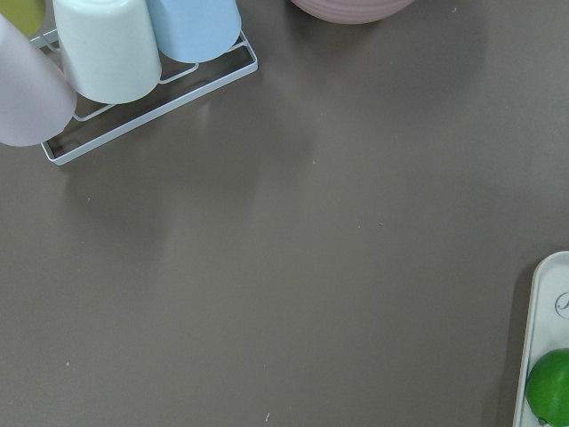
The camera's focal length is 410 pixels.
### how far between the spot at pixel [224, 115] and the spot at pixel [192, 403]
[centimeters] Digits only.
27.5

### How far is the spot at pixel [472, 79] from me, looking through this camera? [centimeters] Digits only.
43.4

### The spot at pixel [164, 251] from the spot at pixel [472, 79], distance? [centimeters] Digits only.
36.0

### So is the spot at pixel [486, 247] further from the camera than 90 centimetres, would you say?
no

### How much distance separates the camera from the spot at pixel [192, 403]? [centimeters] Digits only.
37.0

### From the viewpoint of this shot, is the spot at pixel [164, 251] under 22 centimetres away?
no

